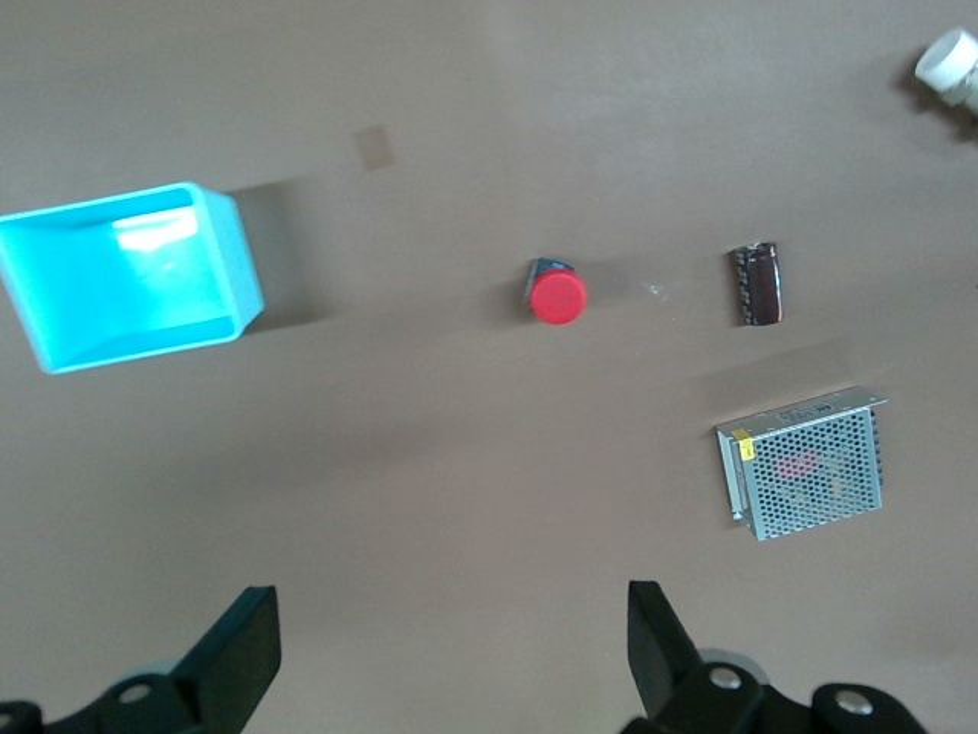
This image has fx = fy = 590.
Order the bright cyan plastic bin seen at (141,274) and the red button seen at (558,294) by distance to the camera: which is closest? the red button
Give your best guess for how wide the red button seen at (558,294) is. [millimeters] around 39 mm
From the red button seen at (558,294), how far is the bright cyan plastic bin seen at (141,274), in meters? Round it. around 0.33 m
